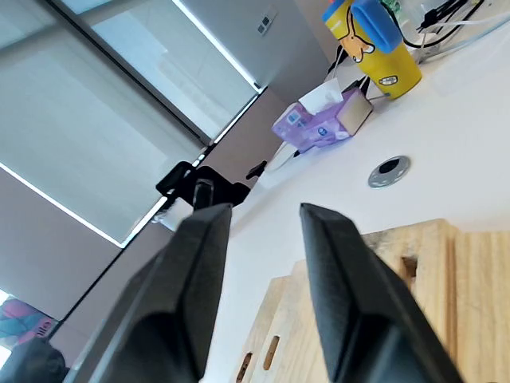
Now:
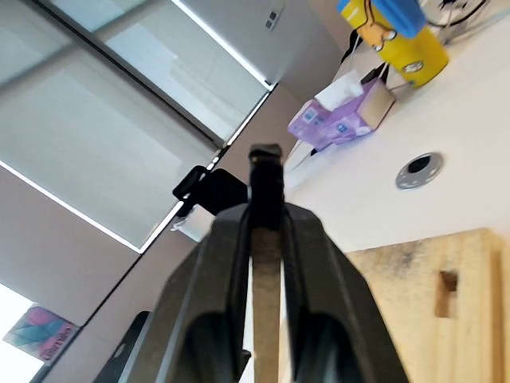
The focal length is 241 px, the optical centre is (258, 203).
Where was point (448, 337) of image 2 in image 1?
hidden
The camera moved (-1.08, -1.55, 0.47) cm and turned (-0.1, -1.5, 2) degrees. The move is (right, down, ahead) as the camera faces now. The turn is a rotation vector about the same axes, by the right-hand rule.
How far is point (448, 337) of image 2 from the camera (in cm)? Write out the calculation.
Same point in image 1: hidden, so can't triangulate
Depth ≈ 14.9 cm
